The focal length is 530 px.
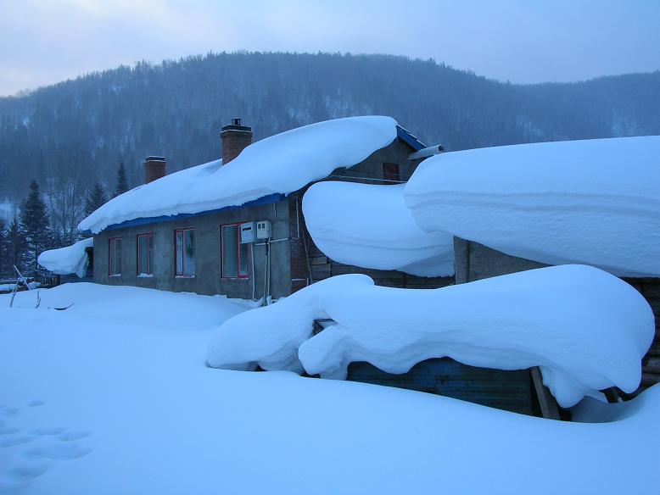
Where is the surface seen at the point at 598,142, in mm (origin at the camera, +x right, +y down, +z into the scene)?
(2969, -1158, 5871)

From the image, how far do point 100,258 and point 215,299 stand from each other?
907 centimetres

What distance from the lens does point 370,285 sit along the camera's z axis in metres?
5.35

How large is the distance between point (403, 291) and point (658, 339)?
290 centimetres

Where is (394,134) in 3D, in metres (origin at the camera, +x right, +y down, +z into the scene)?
(1.67, -2.91, 13.66)

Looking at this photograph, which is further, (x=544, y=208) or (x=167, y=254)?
(x=167, y=254)

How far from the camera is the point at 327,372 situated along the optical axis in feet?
16.2

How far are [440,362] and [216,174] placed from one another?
458 inches

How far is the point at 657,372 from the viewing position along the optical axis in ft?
17.8

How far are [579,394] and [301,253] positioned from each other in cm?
842

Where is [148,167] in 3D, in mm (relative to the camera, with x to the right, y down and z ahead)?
(-7413, -3281, 21734)

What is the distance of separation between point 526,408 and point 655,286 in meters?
2.36

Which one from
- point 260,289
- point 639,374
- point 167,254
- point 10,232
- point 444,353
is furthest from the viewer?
point 10,232

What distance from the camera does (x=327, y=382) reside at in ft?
15.2

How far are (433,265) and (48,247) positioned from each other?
144 ft

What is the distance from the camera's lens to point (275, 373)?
5.13 metres

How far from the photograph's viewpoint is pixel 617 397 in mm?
4742

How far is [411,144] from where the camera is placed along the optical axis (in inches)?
588

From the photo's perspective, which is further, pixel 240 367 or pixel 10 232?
pixel 10 232

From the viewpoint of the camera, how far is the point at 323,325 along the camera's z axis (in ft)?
17.0

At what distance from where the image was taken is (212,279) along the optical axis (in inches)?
551

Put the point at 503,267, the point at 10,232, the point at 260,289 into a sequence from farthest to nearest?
the point at 10,232
the point at 260,289
the point at 503,267

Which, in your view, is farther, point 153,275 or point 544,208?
point 153,275
